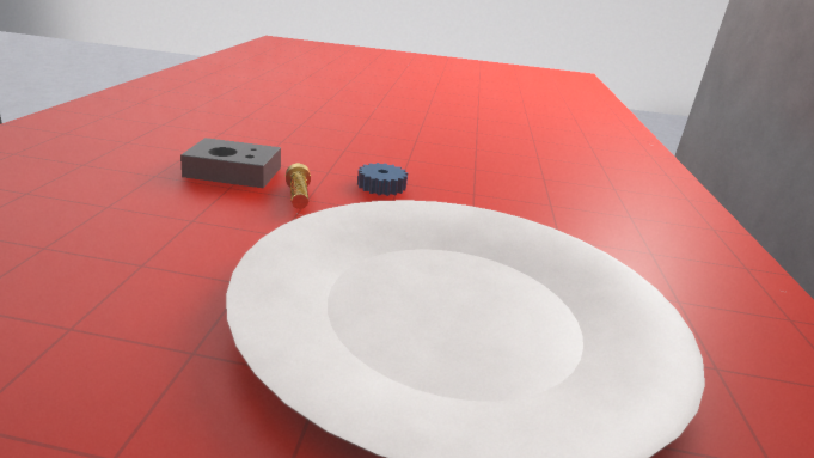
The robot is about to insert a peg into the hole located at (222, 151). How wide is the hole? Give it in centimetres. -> about 2.1 centimeters
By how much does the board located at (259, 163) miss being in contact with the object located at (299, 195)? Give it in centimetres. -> about 1.4 centimeters
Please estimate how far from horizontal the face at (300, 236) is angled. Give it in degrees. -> about 11°
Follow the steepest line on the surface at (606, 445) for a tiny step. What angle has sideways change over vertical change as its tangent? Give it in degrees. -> about 79°
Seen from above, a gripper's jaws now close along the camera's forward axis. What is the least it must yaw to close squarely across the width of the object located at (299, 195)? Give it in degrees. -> about 78°
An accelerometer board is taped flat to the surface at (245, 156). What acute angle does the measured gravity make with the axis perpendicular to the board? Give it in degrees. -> about 1°
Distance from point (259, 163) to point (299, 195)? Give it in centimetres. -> about 5.5 centimeters
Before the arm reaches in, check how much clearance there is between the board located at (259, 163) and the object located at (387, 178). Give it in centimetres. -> about 6.5 centimeters
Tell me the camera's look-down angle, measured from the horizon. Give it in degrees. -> about 26°
